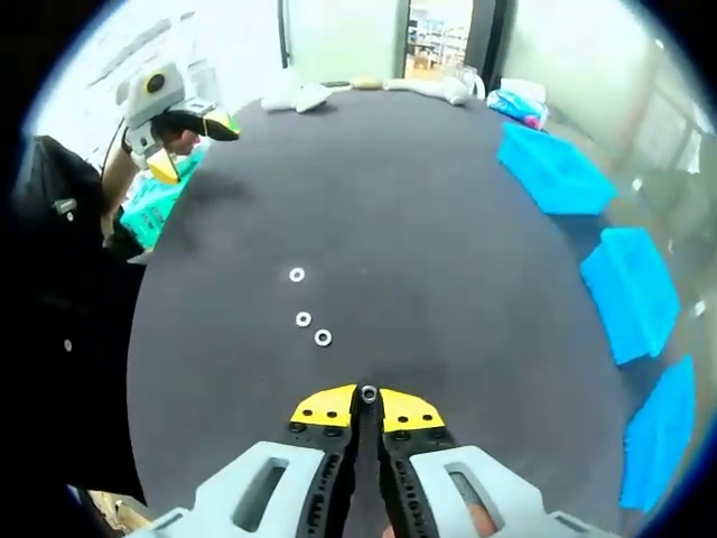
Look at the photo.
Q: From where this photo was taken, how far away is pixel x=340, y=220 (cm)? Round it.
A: Roughly 18 centimeters
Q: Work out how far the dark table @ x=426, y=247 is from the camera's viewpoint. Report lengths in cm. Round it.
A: Roughly 17 centimeters
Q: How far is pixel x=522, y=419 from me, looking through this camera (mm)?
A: Roughly 106 millimeters
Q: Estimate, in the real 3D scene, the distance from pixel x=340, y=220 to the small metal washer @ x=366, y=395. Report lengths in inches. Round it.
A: Roughly 5 inches
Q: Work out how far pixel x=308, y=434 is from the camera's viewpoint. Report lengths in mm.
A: Roughly 61 millimeters
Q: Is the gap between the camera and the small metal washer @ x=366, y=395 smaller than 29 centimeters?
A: Yes
